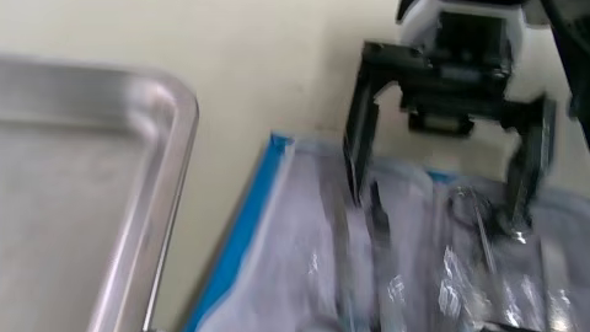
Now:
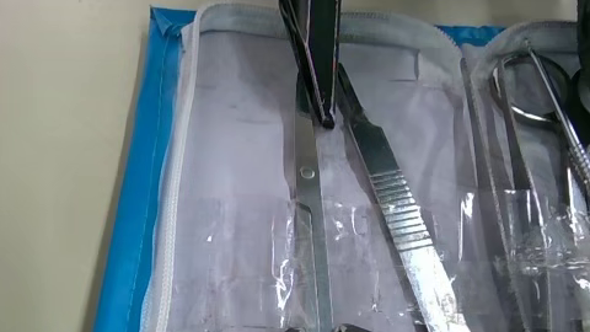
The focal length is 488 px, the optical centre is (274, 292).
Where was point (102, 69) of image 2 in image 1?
[236, 158]
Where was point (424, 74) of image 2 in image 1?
[412, 192]
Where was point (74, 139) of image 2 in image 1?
[215, 188]
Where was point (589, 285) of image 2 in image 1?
[471, 303]
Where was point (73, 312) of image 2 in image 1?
[199, 267]
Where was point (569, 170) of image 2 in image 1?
[477, 251]
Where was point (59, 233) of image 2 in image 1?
[199, 230]
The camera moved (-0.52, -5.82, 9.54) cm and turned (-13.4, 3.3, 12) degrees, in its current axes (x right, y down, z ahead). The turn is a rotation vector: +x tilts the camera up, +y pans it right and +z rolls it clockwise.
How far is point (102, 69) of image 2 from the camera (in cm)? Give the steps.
In image 1: (236, 158)
Lens distortion: small
Without the rotation = (236, 158) rotated by (13.4, -3.3, -12) degrees = (160, 39)
Disparity in x = 160 − 102 = 58 px
Pixels from centre = 160 − 274 = -114 px
Depth = (focal length × move right − pixels from centre × move ahead) / disparity = (488 × (-0.52) − (-114) × 9.54) / 58 = (-253.76 − (-1087.56)) / 58 = 833.8 / 58 = 14.4 cm
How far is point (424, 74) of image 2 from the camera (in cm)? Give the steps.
In image 1: (412, 192)
Lens distortion: small
Without the rotation = (412, 192) rotated by (13.4, -3.3, -12) degrees = (355, 41)
Disparity in x = 355 − 424 = -69 px
Pixels from centre = 355 − 274 = 81 px
Depth = (focal length × move right − pixels from centre × move ahead) / disparity = (488 × (-0.52) − 81 × 9.54) / (-69) = (-253.76 − 772.74) / (-69) = -1026.5 / (-69) = 14.9 cm
